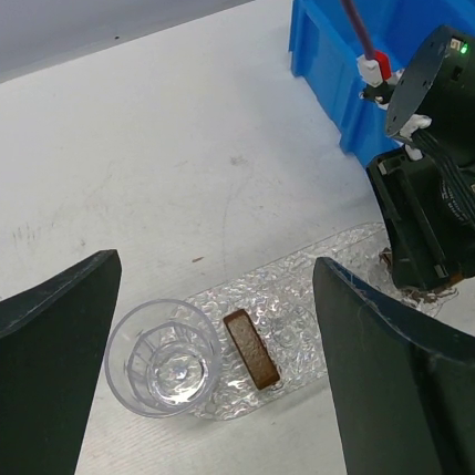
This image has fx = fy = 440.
Q: How much distance separates the camera from the small brown block?
A: approx. 12.4 inches
Q: Check whether the small brown block lies right of the TCP.
A: yes
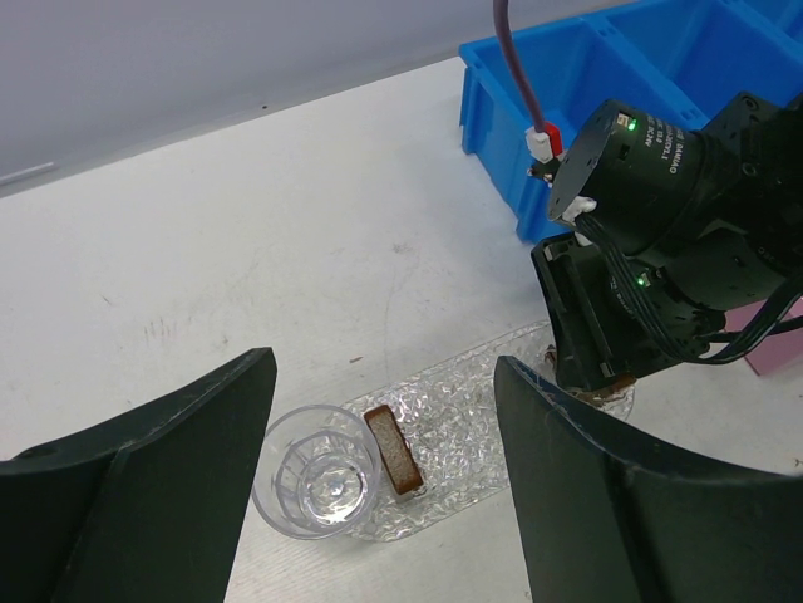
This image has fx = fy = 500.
Q: How much distance separates the camera from the small brown block?
A: approx. 12.6 inches
Q: Check whether the pink box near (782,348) lies right of the TCP.
A: yes
